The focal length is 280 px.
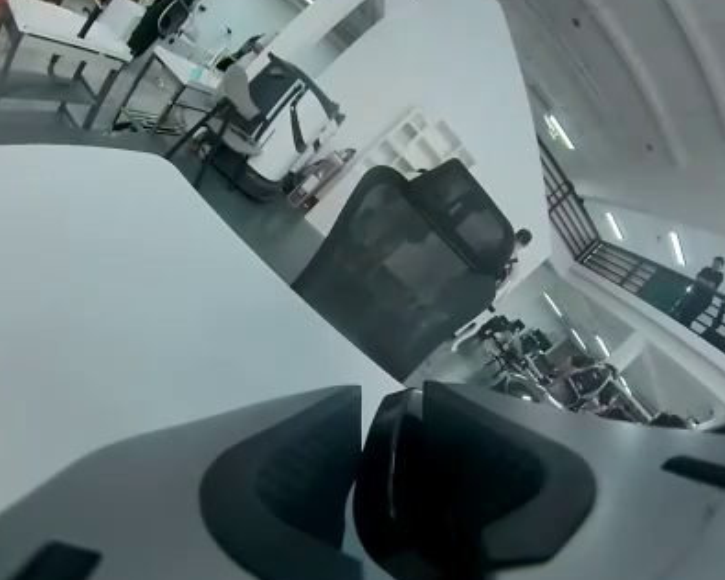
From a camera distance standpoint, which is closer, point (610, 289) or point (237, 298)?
point (237, 298)

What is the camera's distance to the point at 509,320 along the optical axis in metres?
5.422

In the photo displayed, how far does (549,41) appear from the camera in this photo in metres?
3.854

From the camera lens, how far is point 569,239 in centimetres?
515.2

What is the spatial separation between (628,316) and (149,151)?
6.514m

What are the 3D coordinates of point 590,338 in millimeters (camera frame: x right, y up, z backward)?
(5067, -1283, -5169)

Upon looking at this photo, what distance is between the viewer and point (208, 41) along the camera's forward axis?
438.3 centimetres

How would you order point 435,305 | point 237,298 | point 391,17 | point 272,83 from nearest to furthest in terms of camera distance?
point 237,298, point 435,305, point 272,83, point 391,17

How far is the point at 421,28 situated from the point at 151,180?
3864 millimetres

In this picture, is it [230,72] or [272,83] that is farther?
[272,83]

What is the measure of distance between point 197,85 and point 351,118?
6.270ft

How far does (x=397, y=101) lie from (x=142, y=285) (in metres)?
3.511

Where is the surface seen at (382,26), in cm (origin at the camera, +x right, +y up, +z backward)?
(18.4, 323.7, -251.9)

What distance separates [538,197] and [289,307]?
410.5 centimetres

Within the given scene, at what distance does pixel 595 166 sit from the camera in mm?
5684

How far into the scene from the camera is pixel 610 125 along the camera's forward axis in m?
4.353

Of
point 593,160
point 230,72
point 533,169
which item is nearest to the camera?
point 230,72

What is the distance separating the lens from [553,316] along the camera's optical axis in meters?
5.357

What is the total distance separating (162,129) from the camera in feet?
6.105

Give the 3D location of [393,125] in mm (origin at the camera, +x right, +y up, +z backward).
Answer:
(356, 1987, -2983)

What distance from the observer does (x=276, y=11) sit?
13.683 ft

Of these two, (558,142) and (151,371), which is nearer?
(151,371)

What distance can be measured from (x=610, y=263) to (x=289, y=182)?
6358 millimetres
